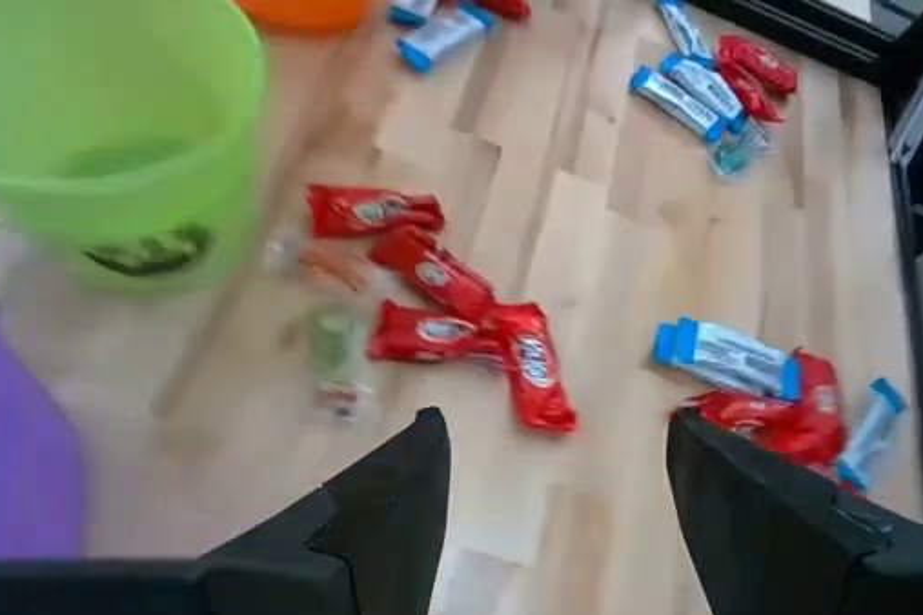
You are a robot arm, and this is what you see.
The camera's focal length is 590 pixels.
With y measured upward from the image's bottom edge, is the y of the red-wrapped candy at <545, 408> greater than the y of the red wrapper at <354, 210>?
no

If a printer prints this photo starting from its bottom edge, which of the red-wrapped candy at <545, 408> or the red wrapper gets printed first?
the red-wrapped candy

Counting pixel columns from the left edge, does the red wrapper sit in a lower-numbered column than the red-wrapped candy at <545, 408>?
yes

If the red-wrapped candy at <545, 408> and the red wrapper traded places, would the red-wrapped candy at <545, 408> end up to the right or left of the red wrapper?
left

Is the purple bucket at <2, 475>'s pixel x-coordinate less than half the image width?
yes

